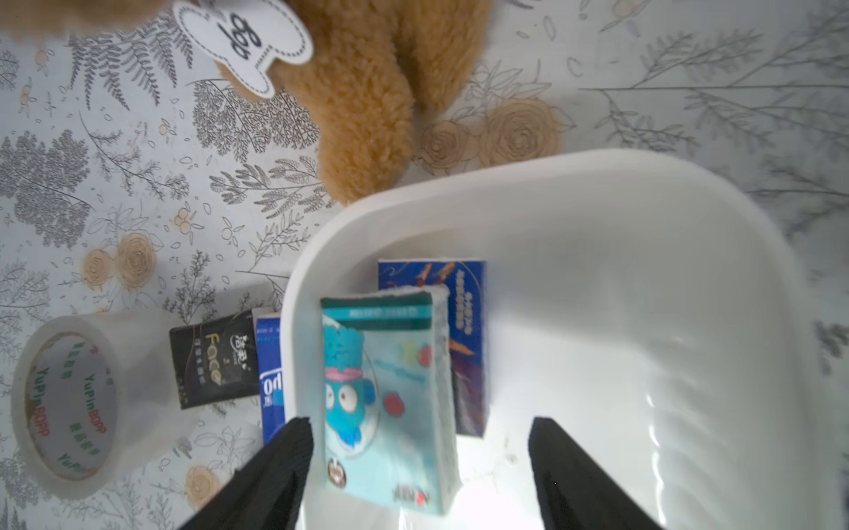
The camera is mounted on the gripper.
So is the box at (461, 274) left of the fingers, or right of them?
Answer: I'm going with right.
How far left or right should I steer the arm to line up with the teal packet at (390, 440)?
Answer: 1.1 cm left or so.
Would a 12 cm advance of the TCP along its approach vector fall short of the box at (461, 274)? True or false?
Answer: False
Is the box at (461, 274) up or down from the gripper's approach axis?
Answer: The gripper should go up.
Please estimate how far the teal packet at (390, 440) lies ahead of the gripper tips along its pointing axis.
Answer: The teal packet at (390, 440) is 0.7 cm ahead.
